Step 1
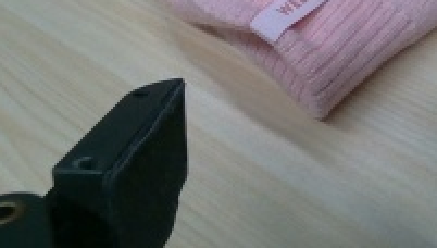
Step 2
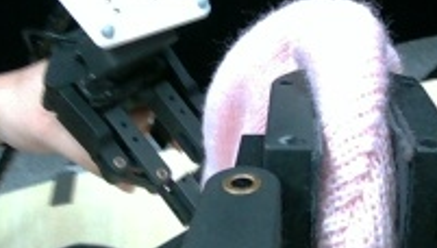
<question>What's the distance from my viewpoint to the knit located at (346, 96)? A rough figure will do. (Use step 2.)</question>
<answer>Approximately 0.09 metres.</answer>
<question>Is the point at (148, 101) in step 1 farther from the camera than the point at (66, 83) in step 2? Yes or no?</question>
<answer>No.</answer>
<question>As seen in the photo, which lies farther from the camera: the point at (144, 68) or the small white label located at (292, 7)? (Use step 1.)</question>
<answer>The point at (144, 68).</answer>
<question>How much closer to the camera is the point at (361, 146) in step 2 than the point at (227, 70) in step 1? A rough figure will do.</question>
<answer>0.09 metres.</answer>
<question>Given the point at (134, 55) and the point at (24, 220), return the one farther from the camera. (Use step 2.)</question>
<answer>The point at (24, 220).</answer>
